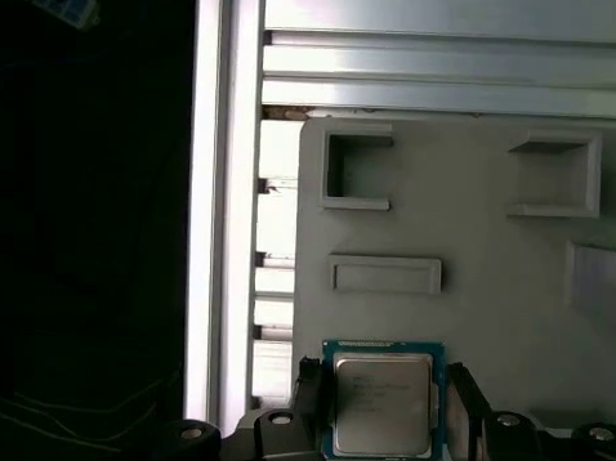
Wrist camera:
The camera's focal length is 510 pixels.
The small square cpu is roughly 32 mm across.
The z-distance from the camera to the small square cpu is 154 mm.
